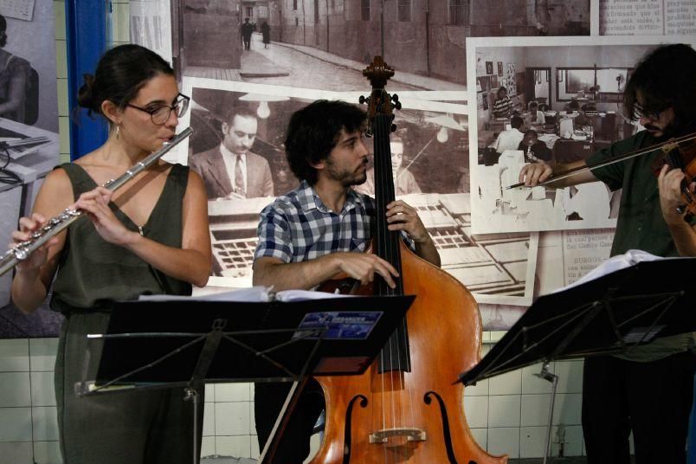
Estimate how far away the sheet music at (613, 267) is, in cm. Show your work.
Endpoints: (550, 293), (663, 258)
True span ≈ 28.9 cm
Apparent span = √((663 - 550)² + (293 - 258)²) = 118 px
Focal length ≈ 740 px
Depth = focal length · true span / apparent span = 740 · 28.9 / 118 = 181.2 cm
